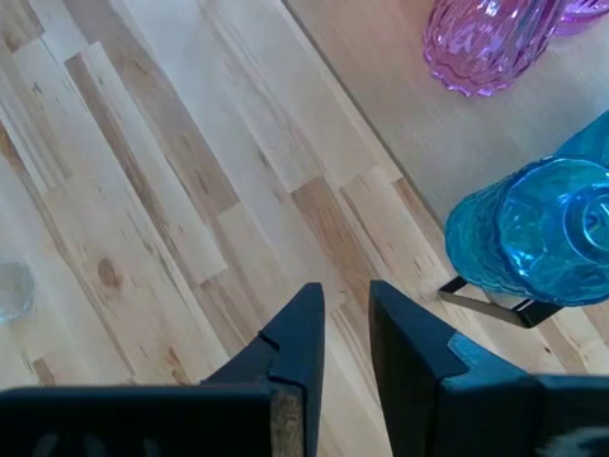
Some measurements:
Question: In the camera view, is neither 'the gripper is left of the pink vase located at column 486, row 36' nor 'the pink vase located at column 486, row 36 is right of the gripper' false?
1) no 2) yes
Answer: 2) yes

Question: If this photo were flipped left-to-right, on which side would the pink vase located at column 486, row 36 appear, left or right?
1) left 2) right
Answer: 1) left

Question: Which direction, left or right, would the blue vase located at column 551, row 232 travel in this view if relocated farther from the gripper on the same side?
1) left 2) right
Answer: 2) right

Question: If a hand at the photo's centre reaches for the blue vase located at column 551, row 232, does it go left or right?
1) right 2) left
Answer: 1) right

